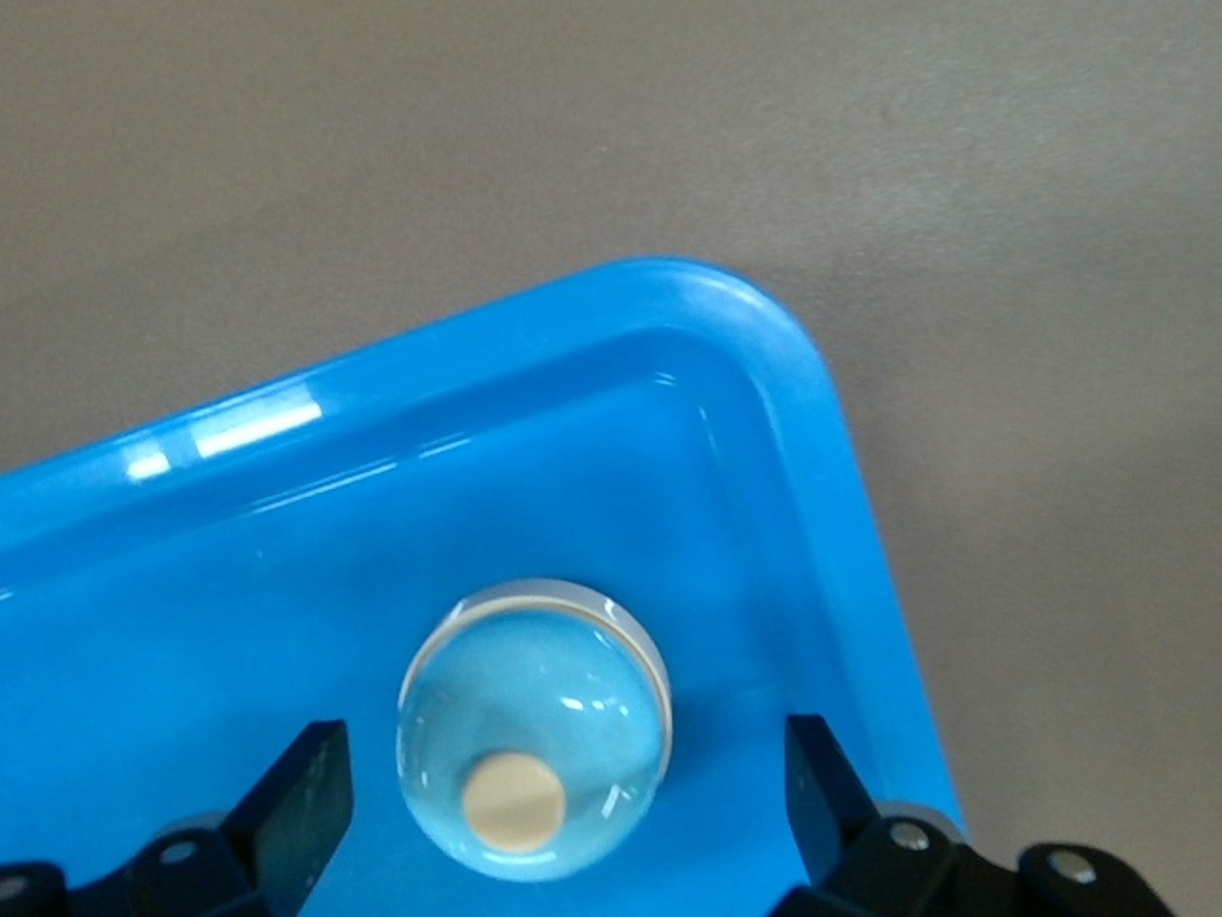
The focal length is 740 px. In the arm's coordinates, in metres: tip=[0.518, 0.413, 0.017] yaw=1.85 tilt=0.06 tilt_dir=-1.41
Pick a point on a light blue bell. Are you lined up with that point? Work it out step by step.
Light blue bell: pixel (533, 726)
Going straight down, the gripper lands at: (566, 730)
Offset right in the image ~ -0.005 m
Offset up in the image ~ 0.010 m
Image right, in the arm's axes = (cos(yaw), sin(yaw)) = (cos(1.85), sin(1.85)) = (-0.276, 0.961)
Image up, in the arm's axes = (-sin(yaw), cos(yaw)) = (-0.961, -0.276)
Move = offset right * image right + offset up * image up = -0.005 * (-0.276, 0.961) + 0.010 * (-0.961, -0.276) = (-0.008, -0.008) m
Target = tip + move = (0.518, 0.413) + (-0.008, -0.008) = (0.510, 0.405) m
Distance to move = sqrt((-0.008)**2 + (-0.008)**2) = 0.011 m
Lined up (within 0.02 m)? 0.011 < 0.02, so yes
